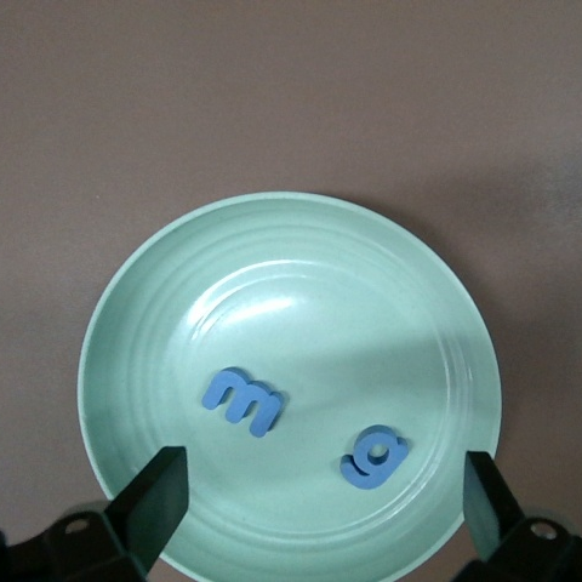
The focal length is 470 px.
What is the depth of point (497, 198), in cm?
23.0
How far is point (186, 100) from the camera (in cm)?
23.2
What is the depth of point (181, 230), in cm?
21.5
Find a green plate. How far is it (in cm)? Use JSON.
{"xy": [306, 291], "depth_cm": 23.5}
